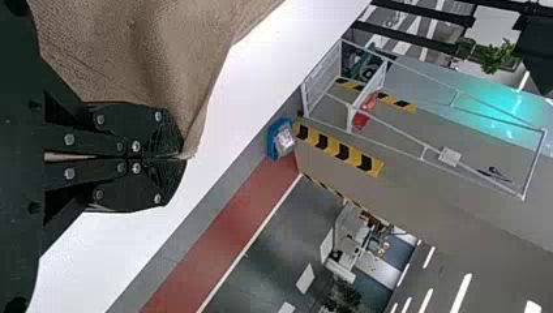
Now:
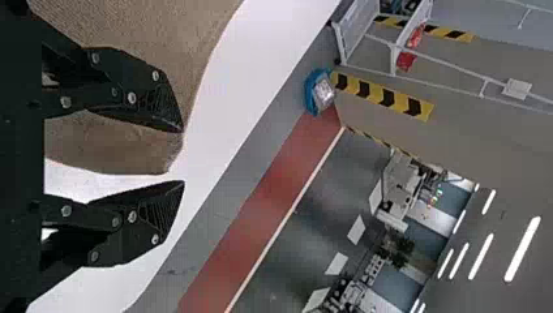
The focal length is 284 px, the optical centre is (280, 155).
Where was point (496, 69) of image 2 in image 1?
[433, 138]
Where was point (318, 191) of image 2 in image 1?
[271, 236]
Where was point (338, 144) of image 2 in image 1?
[294, 190]
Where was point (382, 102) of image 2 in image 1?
[338, 155]
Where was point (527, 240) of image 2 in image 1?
[461, 296]
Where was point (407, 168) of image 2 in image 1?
[357, 219]
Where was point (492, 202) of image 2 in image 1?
[431, 258]
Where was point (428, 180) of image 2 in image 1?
[376, 232]
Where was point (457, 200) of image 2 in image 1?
[402, 253]
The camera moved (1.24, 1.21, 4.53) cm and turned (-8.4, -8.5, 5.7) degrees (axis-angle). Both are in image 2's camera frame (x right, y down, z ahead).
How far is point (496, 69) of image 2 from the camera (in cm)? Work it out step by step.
Match in image 1: (433, 138)
Lens distortion: small
Corrected for the turn = (433, 138) rotated by (8.4, 8.5, -5.7) degrees = (492, 72)
Parallax in x = 492 - 496 = -4 px, too small to triangulate
Depth by eye ~ 182.1 cm
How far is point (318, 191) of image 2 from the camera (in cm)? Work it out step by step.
Match in image 1: (271, 236)
Lens distortion: small
Corrected for the turn = (271, 236) rotated by (8.4, 8.5, -5.7) degrees = (319, 191)
Parallax in x = 319 - 318 = 1 px, too small to triangulate
Depth by eye ~ 337.4 cm
